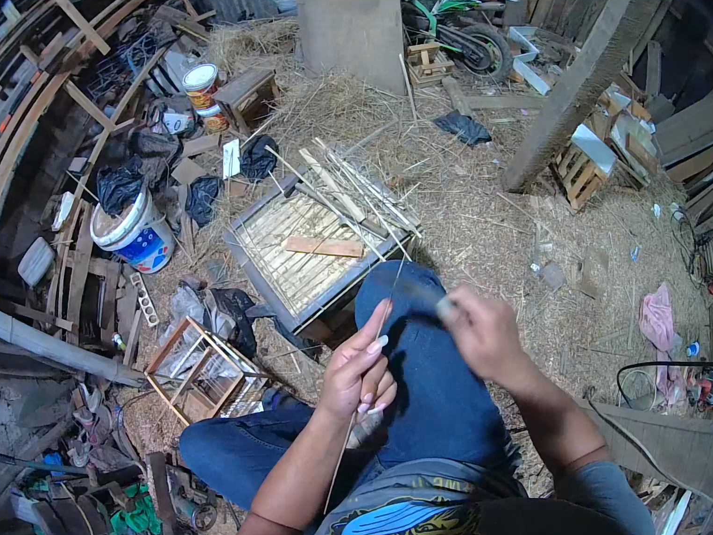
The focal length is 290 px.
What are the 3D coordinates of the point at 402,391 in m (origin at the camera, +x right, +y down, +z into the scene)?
(0.067, 0.180, 0.391)

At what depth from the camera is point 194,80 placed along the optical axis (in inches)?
38.69

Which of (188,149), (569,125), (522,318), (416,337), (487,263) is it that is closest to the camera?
(416,337)

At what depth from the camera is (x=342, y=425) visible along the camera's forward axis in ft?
1.033

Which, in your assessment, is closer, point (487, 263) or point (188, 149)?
point (487, 263)

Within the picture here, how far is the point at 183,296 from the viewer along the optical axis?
958mm

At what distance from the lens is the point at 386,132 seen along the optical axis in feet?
3.840

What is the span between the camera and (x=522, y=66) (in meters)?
1.211

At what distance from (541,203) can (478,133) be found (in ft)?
1.334

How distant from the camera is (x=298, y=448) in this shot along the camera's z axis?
32.7 cm

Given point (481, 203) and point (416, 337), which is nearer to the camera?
point (416, 337)

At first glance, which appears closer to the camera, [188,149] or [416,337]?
[416,337]

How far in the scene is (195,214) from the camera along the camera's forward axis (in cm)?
111.1

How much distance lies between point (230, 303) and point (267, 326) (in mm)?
169

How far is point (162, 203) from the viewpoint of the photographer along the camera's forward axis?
1.042 meters

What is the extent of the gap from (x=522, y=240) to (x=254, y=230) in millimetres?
914

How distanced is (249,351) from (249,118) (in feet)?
3.548

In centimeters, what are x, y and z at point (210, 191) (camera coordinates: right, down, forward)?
(-65.6, -34.3, 114.4)

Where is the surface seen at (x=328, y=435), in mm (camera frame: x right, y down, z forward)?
(-36, 213, 320)

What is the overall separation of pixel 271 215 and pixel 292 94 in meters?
0.863

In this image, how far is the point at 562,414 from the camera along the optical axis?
0.272 m

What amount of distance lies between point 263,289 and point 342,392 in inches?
16.88

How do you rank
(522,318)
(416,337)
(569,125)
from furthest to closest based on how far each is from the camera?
(522,318) > (569,125) > (416,337)
